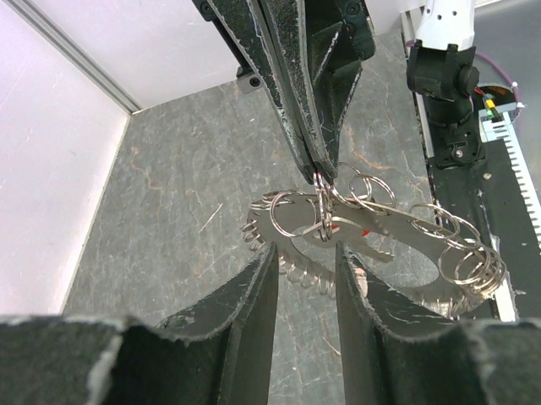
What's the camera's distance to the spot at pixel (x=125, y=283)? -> 70.6 centimetres
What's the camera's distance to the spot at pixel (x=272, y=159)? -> 69.8 centimetres
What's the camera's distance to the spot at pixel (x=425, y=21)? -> 44.3 centimetres
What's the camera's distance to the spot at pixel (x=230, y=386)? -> 6.2 centimetres
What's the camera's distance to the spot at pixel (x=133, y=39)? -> 86.5 centimetres
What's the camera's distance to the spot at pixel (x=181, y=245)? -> 69.0 centimetres
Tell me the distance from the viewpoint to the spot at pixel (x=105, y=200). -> 86.4 centimetres
